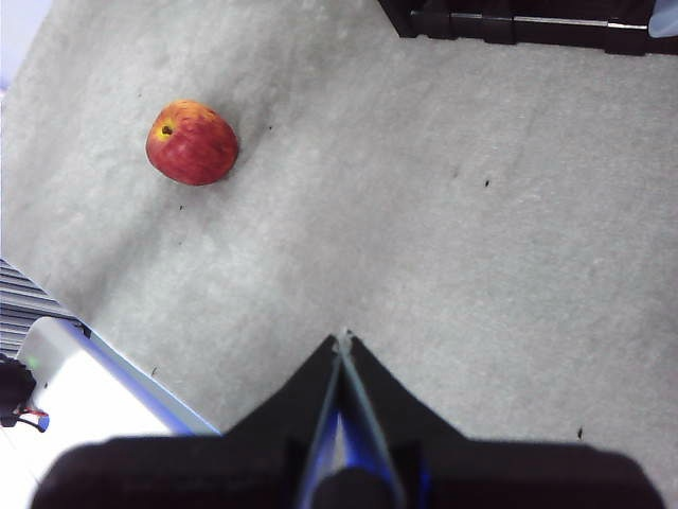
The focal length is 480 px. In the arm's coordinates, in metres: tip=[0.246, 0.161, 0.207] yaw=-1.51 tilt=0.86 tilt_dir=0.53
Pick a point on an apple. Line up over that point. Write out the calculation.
Apple: pixel (192, 143)
Going straight down, the gripper lands at: (492, 399)
Offset right in the image ≈ -0.217 m
Offset up in the image ≈ 0.210 m
Image right, in the arm's axes = (cos(yaw), sin(yaw)) = (cos(-1.51), sin(-1.51)) = (0.061, -0.998)
Image up, in the arm's axes = (-sin(yaw), cos(yaw)) = (0.998, 0.061)
Move = offset right × image right + offset up × image up = -0.217 × (0.061, -0.998) + 0.210 × (0.998, 0.061) = (0.196, 0.229) m
Goal = tip + move = (0.246, 0.161) + (0.196, 0.229) = (0.442, 0.390) m
Length of the move = √(0.196² + 0.229²) = 0.301 m
Lined up to begin with (within 0.02 m)? 0.301 ≥ 0.02, so no
